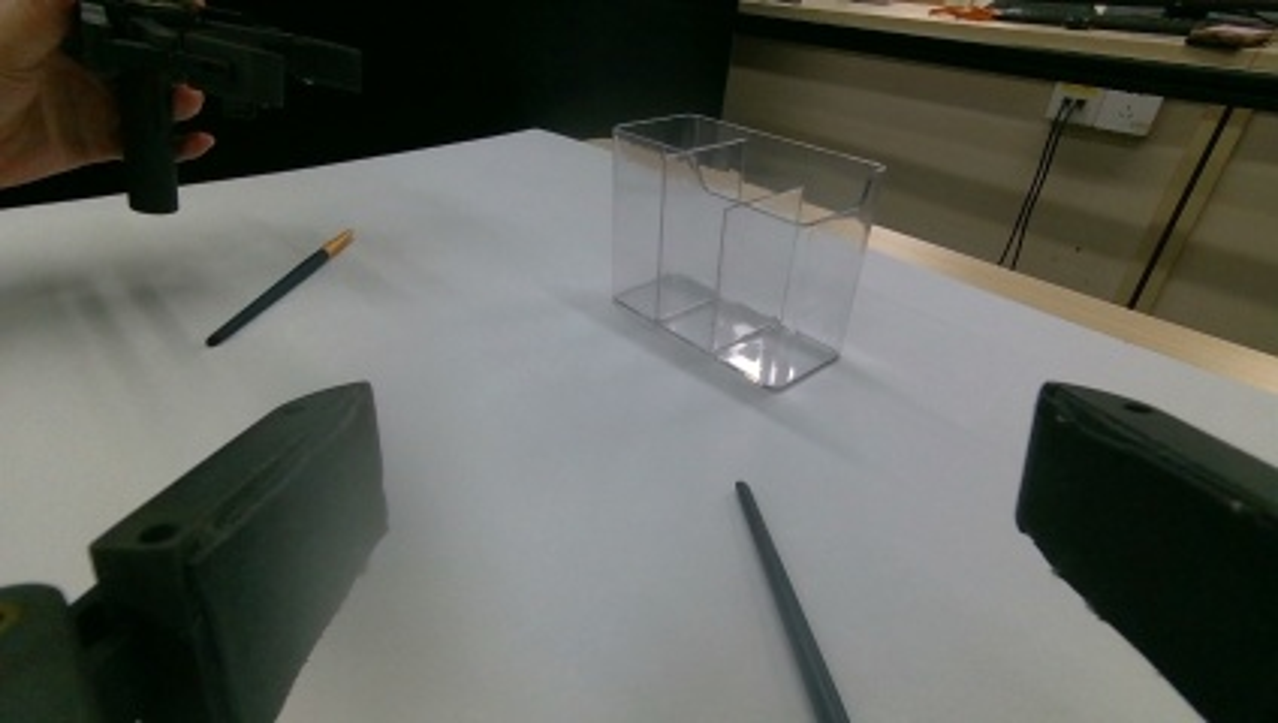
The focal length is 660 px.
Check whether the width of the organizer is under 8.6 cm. no
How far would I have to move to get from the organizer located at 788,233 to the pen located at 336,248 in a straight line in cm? Close to 30.9 cm.
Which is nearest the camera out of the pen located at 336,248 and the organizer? the organizer
